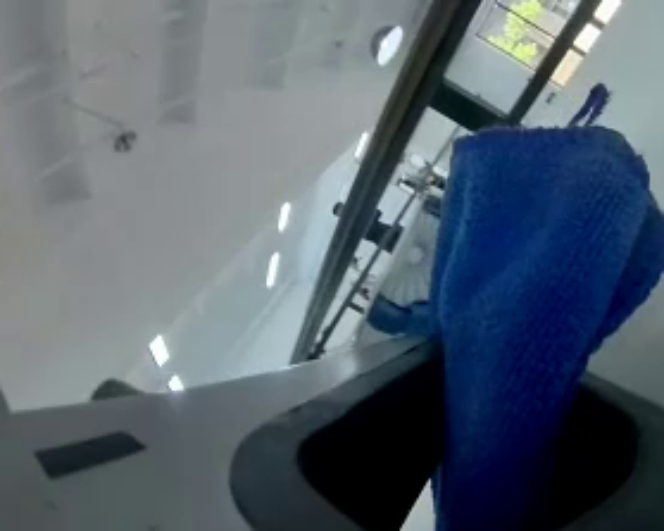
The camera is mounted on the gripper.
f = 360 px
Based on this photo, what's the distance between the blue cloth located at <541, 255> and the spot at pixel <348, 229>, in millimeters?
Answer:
908 mm
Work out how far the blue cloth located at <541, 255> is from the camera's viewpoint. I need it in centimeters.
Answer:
7 cm
